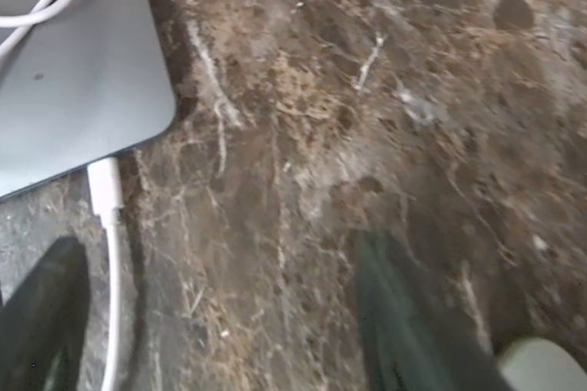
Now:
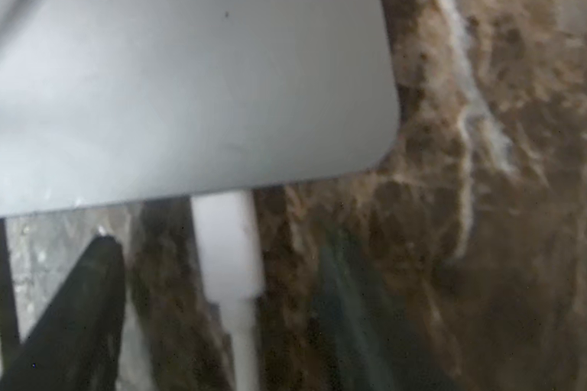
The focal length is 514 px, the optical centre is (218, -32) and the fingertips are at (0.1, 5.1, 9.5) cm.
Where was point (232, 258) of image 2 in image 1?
[106, 190]
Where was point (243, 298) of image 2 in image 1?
[112, 208]
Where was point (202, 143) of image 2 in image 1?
[89, 138]
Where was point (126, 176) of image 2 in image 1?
[55, 163]
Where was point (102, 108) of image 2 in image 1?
[40, 133]
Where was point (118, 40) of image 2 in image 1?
[45, 100]
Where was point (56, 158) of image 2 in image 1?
[18, 163]
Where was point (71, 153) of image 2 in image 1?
[26, 158]
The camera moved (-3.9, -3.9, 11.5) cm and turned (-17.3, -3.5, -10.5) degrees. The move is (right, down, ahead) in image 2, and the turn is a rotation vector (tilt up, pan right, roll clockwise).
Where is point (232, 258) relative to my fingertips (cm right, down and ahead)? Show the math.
Same point in image 1: (106, 190)
Lens distortion: small
Corrected for the turn = (106, 190) rotated by (17.3, 3.5, 10.5) degrees = (124, 3)
Parallax in y = 3 - 258 = -255 px
Pixels from centre = 3 - (-32) = 35 px
Depth = (focal length * move down - pixels from centre * move ahead) / parallax = (514 * (-3.9) - 35 * 11.5) / (-255) = (-2004.6 - 402.5) / (-255) = -2407.1 / (-255) = 9.4 cm
Right of the camera ~ 0.2 cm
Down from the camera ~ 5.0 cm
From the fingertips = (right, down, depth) - fingertips = (0.2, 5.0, 9.4) - (0.1, 5.1, 9.5) = (0.1, -0.1, -0.1) cm
Is that point where the fingertips would close? yes
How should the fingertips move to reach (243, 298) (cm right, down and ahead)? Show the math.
Same point in image 1: (112, 208)
Lens distortion: small
Corrected for the turn = (112, 208) rotated by (17.3, 3.5, 10.5) degrees = (127, 19)
Parallax in y = 19 - 298 = -279 px
Pixels from centre = 19 - (-32) = 51 px
Depth = (focal length * move down - pixels from centre * move ahead) / parallax = (514 * (-3.9) - 51 * 11.5) / (-279) = (-2004.6 - 586.5) / (-279) = -2591.1 / (-279) = 9.3 cm
Right of the camera ~ 0.4 cm
Down from the camera ~ 5.6 cm
From the fingertips = (right, down, depth) - fingertips = (0.4, 5.6, 9.3) - (0.1, 5.1, 9.5) = (0.3, 0.5, -0.2) cm
Is that point where the fingertips would close? yes
